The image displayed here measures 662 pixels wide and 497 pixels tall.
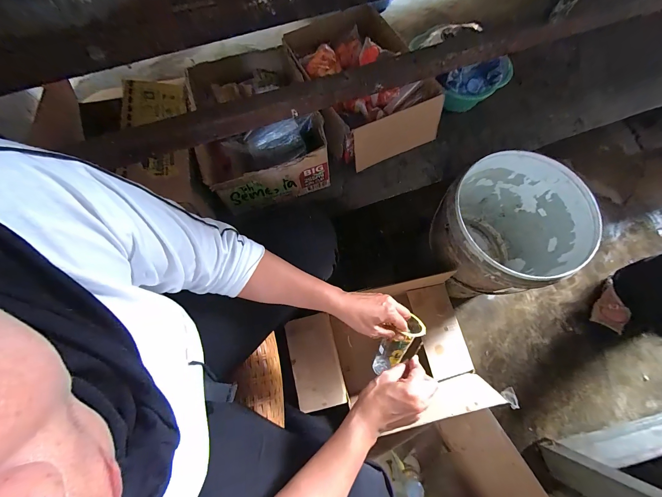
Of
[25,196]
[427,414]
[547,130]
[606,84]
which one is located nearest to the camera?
[25,196]

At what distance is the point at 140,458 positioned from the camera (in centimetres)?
20.0

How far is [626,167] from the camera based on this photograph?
101.3 cm

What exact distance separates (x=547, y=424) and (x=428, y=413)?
459 mm

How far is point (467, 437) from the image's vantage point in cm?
67.2

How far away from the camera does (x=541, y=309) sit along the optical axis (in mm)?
900

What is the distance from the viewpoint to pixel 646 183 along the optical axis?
3.306 feet

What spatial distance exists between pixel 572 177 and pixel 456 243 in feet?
0.990

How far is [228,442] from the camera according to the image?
0.397 meters

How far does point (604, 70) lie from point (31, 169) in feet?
3.360

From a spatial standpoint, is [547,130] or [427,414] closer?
[427,414]

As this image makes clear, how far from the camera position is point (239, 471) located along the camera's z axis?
376 millimetres

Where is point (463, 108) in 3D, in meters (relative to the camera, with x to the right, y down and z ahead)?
(0.353, -0.373, 0.752)

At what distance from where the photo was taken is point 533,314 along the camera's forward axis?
2.948ft

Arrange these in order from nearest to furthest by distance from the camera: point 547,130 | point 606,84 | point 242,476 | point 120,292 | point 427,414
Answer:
1. point 120,292
2. point 242,476
3. point 427,414
4. point 606,84
5. point 547,130

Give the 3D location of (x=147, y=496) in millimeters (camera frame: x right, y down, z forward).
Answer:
(-123, 166, 189)

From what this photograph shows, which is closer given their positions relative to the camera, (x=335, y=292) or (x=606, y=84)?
(x=335, y=292)

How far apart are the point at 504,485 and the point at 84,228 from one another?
35.18 inches

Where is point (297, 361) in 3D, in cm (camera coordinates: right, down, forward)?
(-8.6, 29.3, 73.5)

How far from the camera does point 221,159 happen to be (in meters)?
0.613

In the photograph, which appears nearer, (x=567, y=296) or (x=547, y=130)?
(x=547, y=130)

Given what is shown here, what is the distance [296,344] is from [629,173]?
1.293m

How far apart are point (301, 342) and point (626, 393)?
3.155 feet
